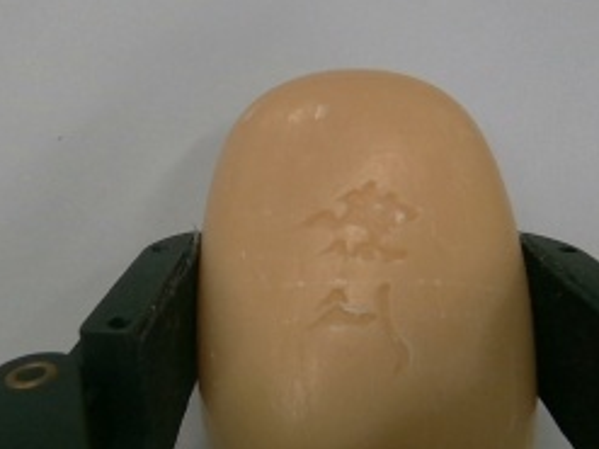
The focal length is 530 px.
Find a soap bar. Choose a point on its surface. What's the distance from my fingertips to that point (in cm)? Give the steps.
Where the fingertips would meet: at (345, 275), depth ~ 11.4 cm
Soap bar: at (367, 326), depth ~ 7.6 cm
Forward = object depth - fingertip depth = 7.6 - 11.4 = -3.8 cm
Right of the fingertips ~ 0.0 cm
Down from the fingertips ~ 0.5 cm
Distance = sqrt(forward**2 + right**2 + down**2) = sqrt((-3.8)**2 + 0.0**2 + 0.5**2) = 3.8 cm
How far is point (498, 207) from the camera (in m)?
0.09
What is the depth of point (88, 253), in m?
0.13
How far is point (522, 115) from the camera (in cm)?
13.7
